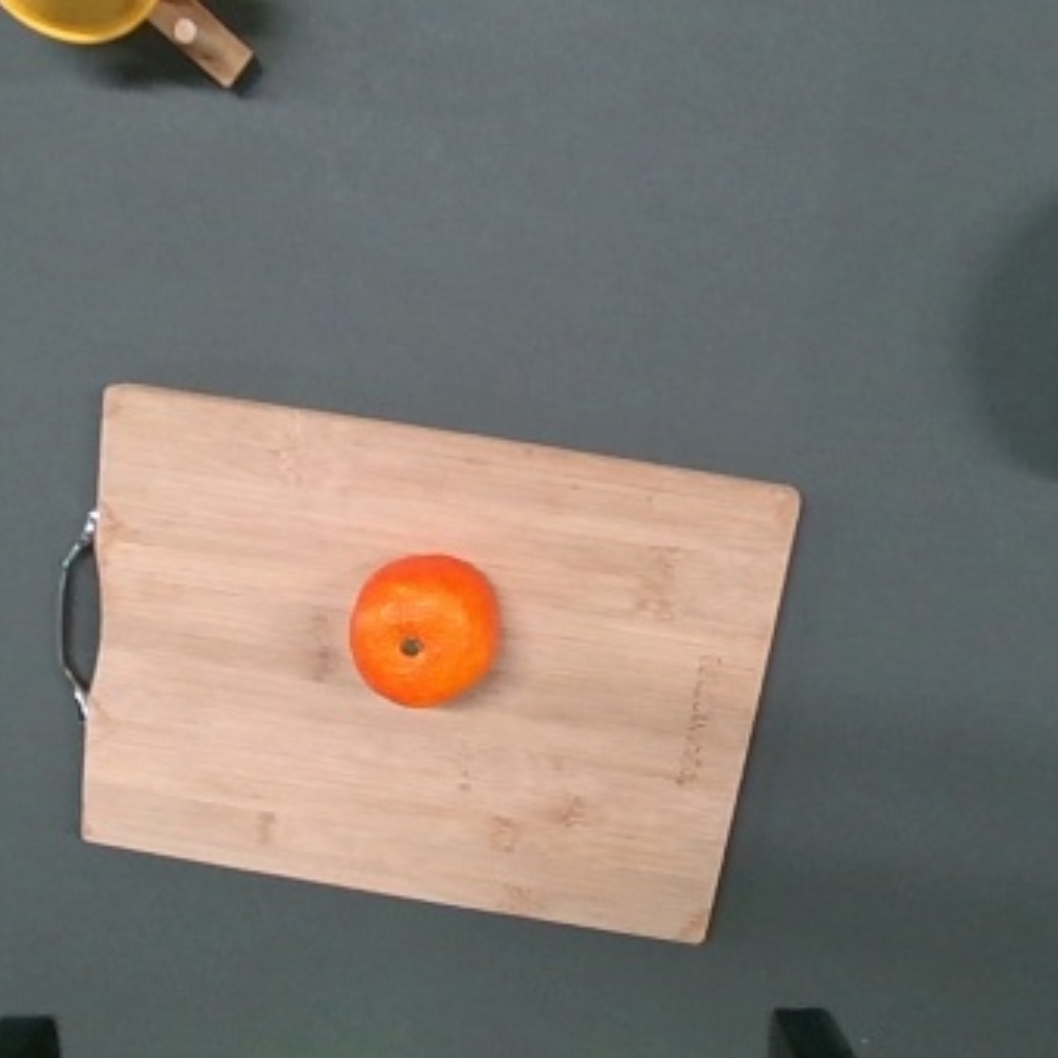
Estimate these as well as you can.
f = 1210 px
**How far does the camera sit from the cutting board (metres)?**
0.606 metres

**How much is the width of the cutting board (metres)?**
0.324 metres

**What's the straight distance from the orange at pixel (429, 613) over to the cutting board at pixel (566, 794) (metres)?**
0.134 metres

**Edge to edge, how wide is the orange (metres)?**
0.065 metres

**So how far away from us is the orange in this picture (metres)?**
0.530 metres

